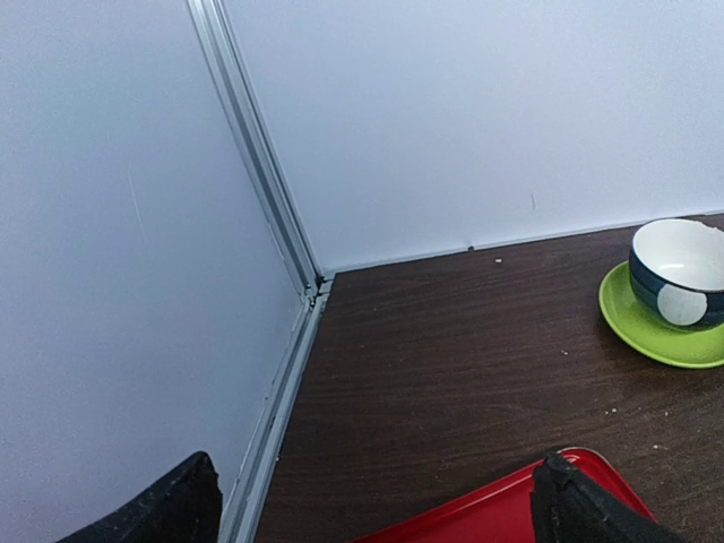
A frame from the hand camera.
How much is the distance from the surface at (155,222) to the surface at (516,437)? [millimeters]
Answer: 315 millimeters
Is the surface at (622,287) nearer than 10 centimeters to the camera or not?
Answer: No
